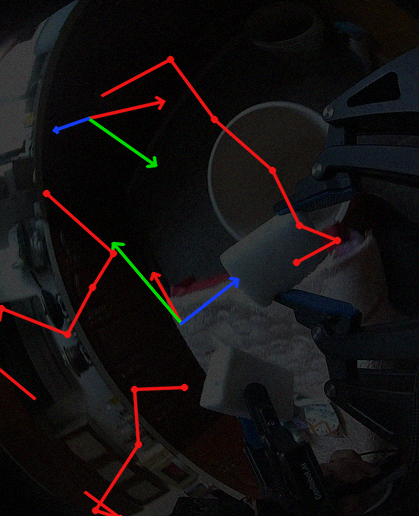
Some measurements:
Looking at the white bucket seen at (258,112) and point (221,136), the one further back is point (221,136).
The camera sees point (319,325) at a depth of 76 mm.
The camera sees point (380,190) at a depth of 515 mm.
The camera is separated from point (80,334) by 942 mm.
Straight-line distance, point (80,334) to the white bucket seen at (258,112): 1422 mm.
